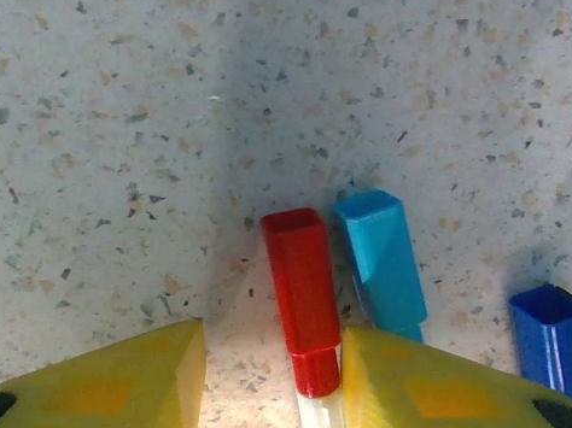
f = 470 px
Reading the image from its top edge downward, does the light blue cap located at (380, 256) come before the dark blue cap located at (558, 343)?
yes
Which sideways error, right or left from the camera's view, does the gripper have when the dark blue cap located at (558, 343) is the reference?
left
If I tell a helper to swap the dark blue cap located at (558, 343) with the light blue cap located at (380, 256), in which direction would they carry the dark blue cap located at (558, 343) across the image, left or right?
left
